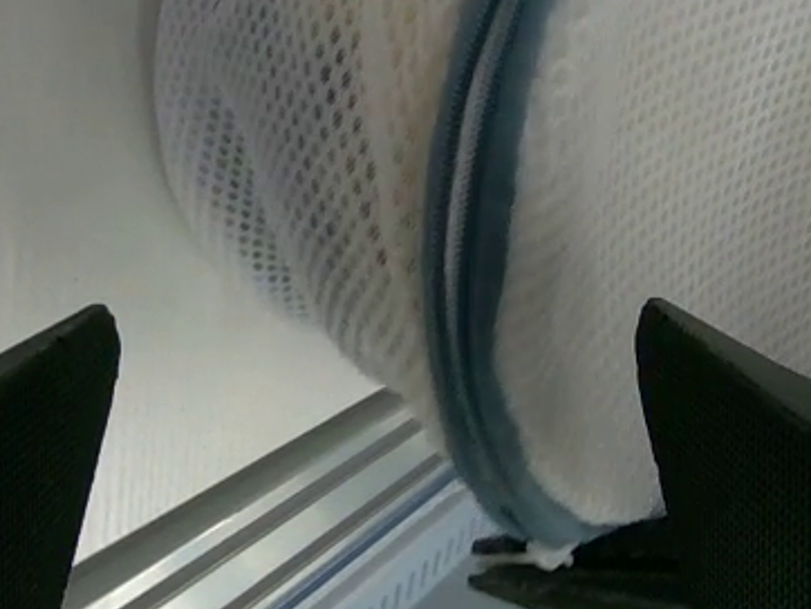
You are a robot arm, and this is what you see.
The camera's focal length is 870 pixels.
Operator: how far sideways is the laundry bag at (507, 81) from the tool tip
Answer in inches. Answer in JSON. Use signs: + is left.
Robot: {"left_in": -0.9}
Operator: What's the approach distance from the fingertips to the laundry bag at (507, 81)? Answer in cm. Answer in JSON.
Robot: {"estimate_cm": 2.2}
